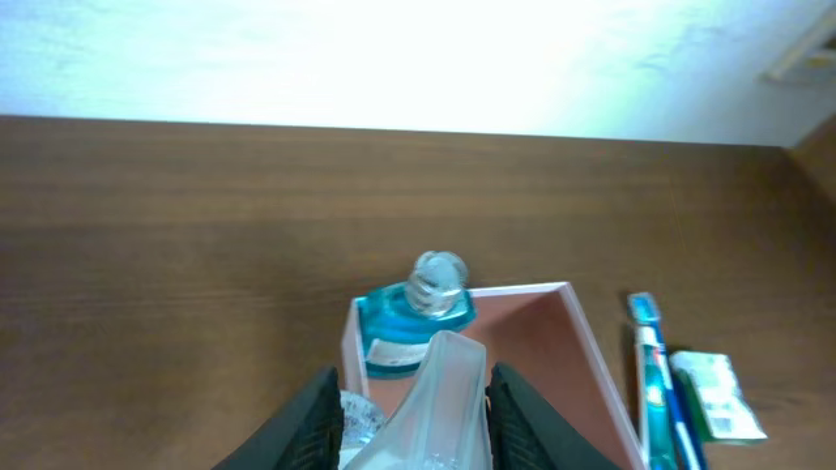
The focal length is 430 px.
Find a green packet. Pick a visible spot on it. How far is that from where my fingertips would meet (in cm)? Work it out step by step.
Where the fingertips would meet: at (414, 385), depth ~ 9.5 cm
Green packet: at (726, 424), depth ~ 40.1 cm
Forward = object depth - fingertip depth = 40.1 - 9.5 = 30.6 cm
Right of the fingertips ~ 29.5 cm
Down from the fingertips ~ 14.7 cm
Total distance = sqrt(forward**2 + right**2 + down**2) = sqrt(30.6**2 + 29.5**2 + 14.7**2) = 45.0 cm
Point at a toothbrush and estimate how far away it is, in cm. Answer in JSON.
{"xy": [643, 306], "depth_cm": 48.7}
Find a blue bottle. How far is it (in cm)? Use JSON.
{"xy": [419, 307], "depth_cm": 26.2}
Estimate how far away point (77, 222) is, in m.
0.402
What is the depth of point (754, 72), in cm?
62.4
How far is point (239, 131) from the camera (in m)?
0.518
